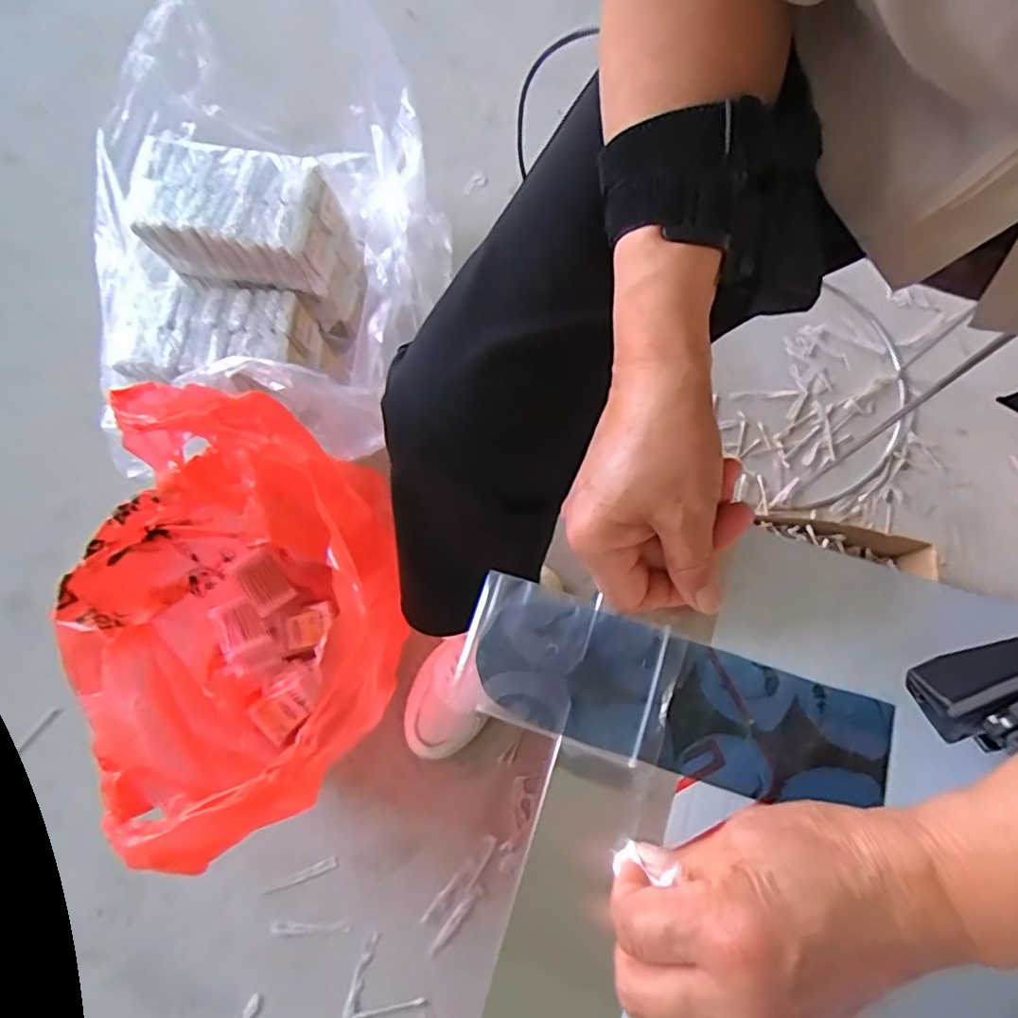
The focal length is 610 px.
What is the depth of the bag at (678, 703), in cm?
29.6
